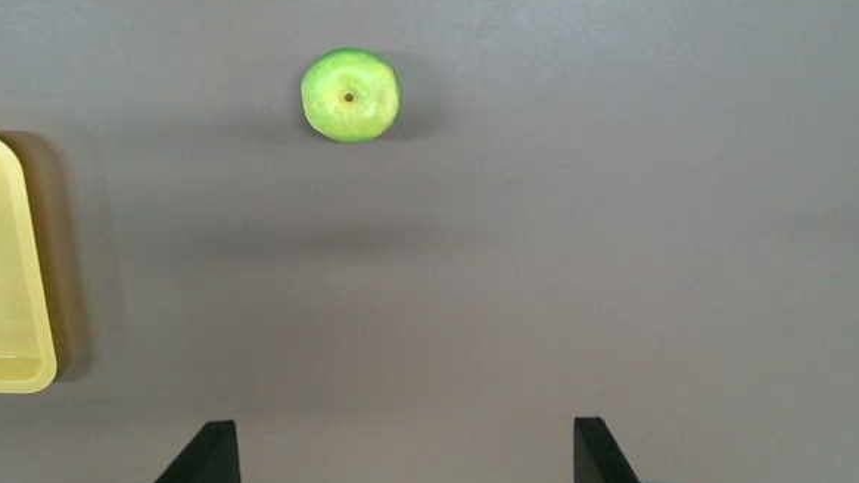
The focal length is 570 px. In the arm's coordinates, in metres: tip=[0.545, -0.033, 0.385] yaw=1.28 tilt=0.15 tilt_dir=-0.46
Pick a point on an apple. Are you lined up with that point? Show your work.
Apple: pixel (349, 90)
Where the gripper would land: (439, 175)
Error right in the image ≈ -0.068 m
Error up in the image ≈ 0.082 m
Image right, in the arm's axes = (cos(yaw), sin(yaw)) = (cos(1.28), sin(1.28)) = (0.287, 0.958)
Image up, in the arm's axes = (-sin(yaw), cos(yaw)) = (-0.958, 0.287)
Move = error right × image right + error up × image up = -0.068 × (0.287, 0.958) + 0.082 × (-0.958, 0.287) = (-0.098, -0.042) m
Goal = tip + move = (0.545, -0.033) + (-0.098, -0.042) = (0.447, -0.075) m
Length of the move = √((-0.098)² + (-0.042)²) = 0.107 m
Lined up (within 0.02 m)? 0.107 ≥ 0.02, so no
